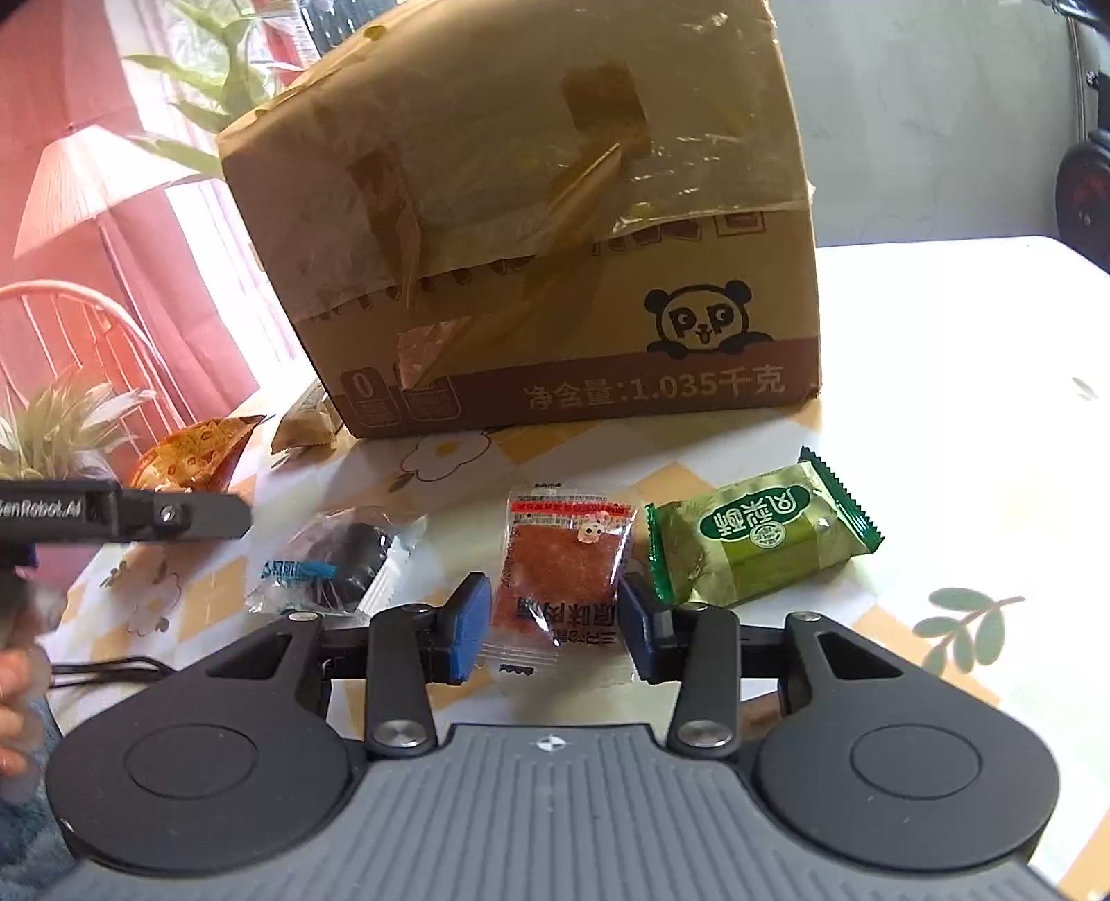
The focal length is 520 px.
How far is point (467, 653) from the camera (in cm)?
10.1
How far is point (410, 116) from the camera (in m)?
0.184
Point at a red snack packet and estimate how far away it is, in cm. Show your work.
Pixel: (564, 539)
Opposite edges: (547, 665), (576, 491)
Size in pixels = sqrt((576 - 547)^2 + (665 - 491)^2) = 176 px
Physical size ≈ 5.3 cm
Distance = focal length * physical size / size in pixels = 520 * 5.3 / 176 = 15.7 cm
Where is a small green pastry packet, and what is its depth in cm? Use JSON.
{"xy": [730, 545], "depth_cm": 15.2}
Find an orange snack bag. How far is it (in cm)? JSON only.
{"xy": [186, 461], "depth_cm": 30.0}
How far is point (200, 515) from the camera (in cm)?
22.9
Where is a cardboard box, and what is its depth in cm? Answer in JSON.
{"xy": [506, 211], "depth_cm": 20.3}
